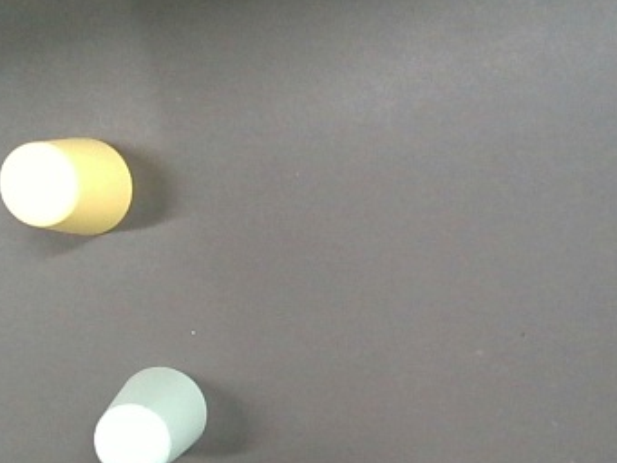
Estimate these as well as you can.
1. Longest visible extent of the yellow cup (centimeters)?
around 10cm
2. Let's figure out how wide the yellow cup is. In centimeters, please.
around 6cm
